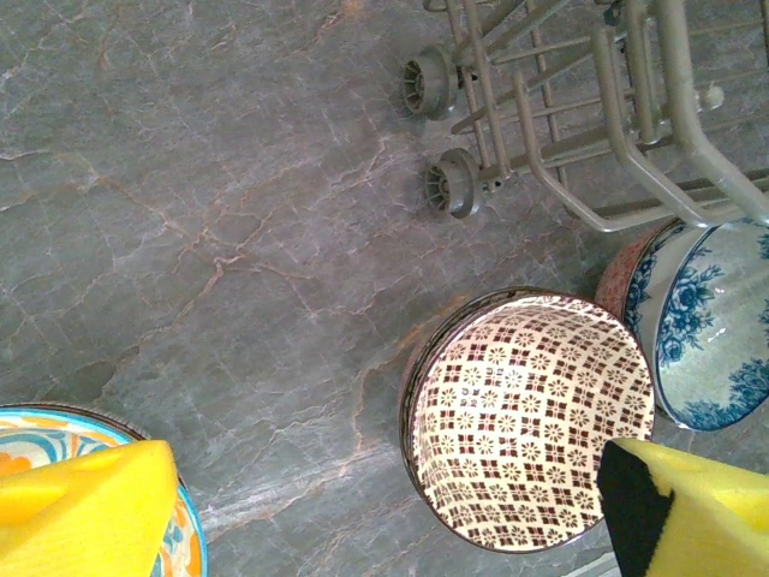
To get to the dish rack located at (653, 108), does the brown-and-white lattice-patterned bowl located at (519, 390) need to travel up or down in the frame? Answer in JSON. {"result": "up"}
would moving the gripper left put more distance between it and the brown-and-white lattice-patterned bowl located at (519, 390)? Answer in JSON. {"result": true}
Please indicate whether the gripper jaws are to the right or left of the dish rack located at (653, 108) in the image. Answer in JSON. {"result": "left"}
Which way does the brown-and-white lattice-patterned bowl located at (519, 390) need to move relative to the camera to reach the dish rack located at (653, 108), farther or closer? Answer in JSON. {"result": "closer"}
